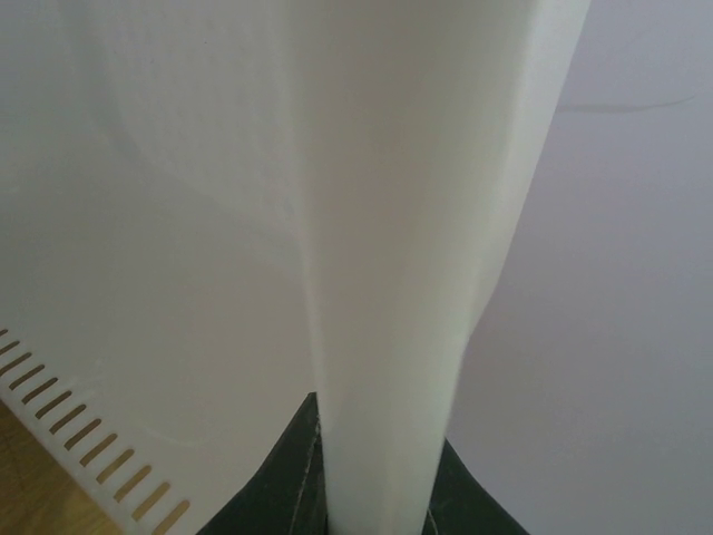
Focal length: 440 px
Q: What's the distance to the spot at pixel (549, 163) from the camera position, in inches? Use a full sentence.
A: The range from the camera to the spot at pixel (549, 163) is 11.9in.
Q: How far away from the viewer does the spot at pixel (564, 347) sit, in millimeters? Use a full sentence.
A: In camera coordinates, the spot at pixel (564, 347) has a depth of 332mm.
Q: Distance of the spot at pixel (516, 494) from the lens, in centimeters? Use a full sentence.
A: The z-distance from the camera to the spot at pixel (516, 494) is 37.6cm.
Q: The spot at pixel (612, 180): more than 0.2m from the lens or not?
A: yes
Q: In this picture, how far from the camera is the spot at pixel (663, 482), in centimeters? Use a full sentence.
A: Looking through the camera, the spot at pixel (663, 482) is about 33.6cm away.
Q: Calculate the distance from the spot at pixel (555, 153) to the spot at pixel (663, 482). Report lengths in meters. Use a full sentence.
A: The real-world distance between the spot at pixel (555, 153) and the spot at pixel (663, 482) is approximately 0.269m.
